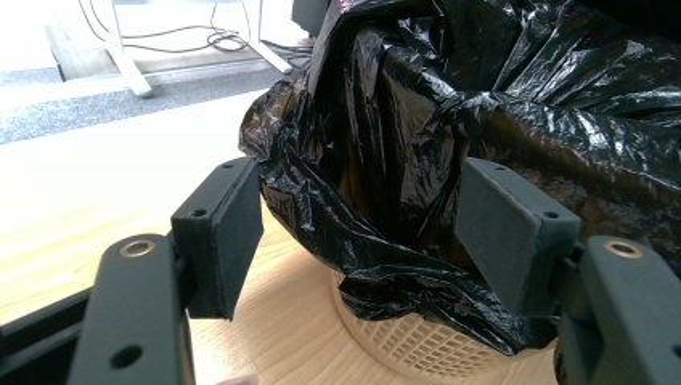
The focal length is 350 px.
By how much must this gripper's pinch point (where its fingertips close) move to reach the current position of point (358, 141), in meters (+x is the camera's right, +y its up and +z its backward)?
(0.003, 0.017, -0.045)

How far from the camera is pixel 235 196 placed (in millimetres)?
87

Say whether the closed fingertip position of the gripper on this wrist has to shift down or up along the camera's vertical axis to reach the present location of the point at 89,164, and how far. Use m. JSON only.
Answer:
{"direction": "up", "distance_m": 0.027}

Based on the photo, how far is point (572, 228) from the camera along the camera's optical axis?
0.235 feet

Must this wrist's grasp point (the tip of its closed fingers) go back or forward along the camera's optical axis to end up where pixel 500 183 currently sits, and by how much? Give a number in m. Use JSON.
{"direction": "back", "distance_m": 0.022}

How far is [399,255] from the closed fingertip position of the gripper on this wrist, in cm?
5.0

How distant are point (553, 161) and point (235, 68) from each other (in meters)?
1.956

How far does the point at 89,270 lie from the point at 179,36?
2036 millimetres

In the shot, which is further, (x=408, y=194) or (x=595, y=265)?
(x=408, y=194)

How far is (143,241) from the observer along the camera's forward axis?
74 mm

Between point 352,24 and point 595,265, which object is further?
point 352,24

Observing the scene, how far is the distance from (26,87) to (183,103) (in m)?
0.572

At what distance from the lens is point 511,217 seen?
0.261ft

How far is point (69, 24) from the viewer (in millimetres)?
1765

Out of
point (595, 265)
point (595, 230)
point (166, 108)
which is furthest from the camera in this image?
point (166, 108)

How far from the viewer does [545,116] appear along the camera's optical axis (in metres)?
0.108

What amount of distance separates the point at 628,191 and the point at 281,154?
0.430 ft

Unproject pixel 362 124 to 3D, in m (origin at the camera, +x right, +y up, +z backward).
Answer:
(0.009, 0.029, -0.149)

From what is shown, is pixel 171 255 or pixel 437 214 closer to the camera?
pixel 171 255

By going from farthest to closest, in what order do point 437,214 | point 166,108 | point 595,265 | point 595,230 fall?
point 166,108 → point 437,214 → point 595,230 → point 595,265

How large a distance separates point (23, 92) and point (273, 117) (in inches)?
67.07

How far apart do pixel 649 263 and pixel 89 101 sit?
174.9cm

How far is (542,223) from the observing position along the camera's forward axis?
0.233ft

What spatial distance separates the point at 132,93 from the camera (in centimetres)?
149.0

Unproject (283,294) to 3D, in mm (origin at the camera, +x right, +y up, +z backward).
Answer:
(-54, -96, -328)

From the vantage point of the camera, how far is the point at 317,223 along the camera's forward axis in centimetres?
15.5

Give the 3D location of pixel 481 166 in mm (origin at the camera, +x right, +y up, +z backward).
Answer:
(38, 7, -94)
